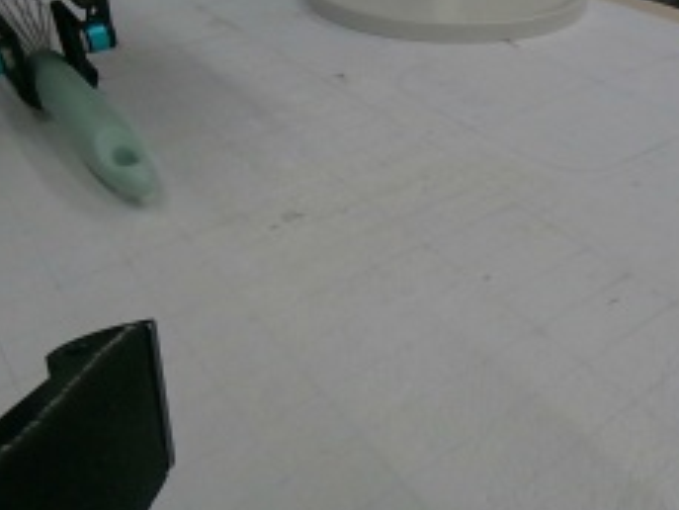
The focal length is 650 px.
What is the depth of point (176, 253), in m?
0.241
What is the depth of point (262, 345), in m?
0.207
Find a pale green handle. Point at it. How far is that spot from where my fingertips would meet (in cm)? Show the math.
Where the fingertips would meet: at (453, 354), depth: about 11.2 cm
Pale green handle: at (108, 146), depth: about 26.3 cm
Forward = object depth - fingertip depth = 26.3 - 11.2 = 15.1 cm
Right of the fingertips: about -12.9 cm
Down from the fingertips: about -7.6 cm
Straight-line distance = sqrt(forward^2 + right^2 + down^2) = sqrt(15.1^2 + (-12.9)^2 + (-7.6)^2) = 21.3 cm
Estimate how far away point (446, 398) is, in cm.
19.1
